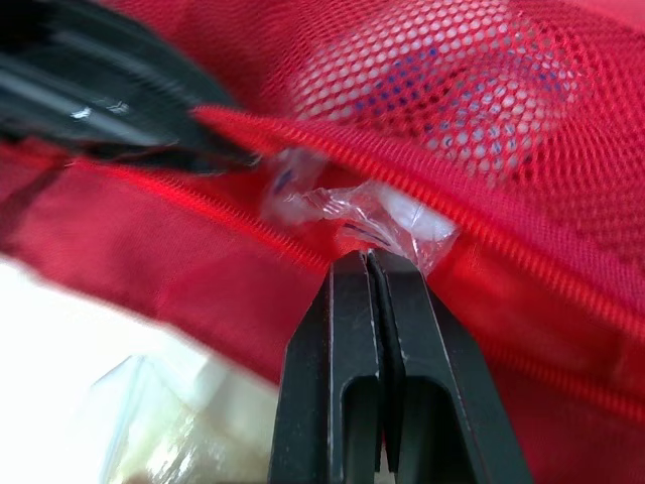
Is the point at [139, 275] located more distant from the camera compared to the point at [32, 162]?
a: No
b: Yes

a: No

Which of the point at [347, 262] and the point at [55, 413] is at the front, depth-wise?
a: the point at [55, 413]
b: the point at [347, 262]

b: the point at [347, 262]

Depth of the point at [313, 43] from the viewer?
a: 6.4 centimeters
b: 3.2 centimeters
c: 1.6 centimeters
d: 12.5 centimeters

d: 12.5 centimeters

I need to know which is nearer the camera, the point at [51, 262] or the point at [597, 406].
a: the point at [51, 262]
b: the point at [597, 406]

b: the point at [597, 406]

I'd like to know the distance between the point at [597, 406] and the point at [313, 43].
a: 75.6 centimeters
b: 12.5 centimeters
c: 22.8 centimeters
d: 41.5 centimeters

b: 12.5 centimeters

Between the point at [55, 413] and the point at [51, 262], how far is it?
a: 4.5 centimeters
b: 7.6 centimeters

a: 4.5 centimeters

